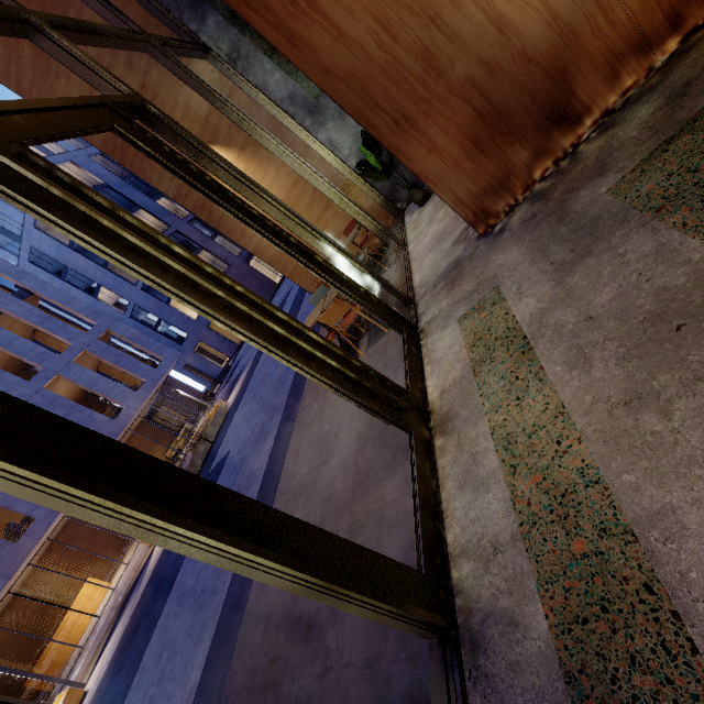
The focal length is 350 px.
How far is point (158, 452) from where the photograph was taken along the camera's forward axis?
25859 millimetres

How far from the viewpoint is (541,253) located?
296cm

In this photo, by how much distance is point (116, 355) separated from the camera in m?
19.9

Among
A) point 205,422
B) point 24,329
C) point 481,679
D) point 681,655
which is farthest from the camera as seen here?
point 24,329

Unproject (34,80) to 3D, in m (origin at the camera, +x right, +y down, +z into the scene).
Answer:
(-6.10, -5.21, 6.77)

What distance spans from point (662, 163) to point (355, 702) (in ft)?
13.1

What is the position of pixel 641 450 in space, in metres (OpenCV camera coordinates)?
(1.32, 0.45, 1.60)

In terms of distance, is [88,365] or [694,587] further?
[88,365]

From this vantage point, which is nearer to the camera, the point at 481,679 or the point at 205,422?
the point at 481,679

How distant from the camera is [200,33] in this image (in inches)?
243

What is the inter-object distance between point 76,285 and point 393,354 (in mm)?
43781

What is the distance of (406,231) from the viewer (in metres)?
6.71

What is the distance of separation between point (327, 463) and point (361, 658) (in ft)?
6.77

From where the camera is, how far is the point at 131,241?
2.18 metres

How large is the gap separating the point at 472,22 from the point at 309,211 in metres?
5.33

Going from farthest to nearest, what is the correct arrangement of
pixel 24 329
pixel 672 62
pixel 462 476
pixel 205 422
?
pixel 24 329, pixel 205 422, pixel 672 62, pixel 462 476

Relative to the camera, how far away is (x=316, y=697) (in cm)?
241

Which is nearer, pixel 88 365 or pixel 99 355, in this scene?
pixel 99 355

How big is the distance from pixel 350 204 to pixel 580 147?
3285 mm

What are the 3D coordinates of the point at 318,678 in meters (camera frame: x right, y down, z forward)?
(-0.24, 2.30, 2.49)

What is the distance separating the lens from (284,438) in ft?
24.6

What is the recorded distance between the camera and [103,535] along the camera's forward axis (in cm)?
2025

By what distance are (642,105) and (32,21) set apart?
5.27 meters
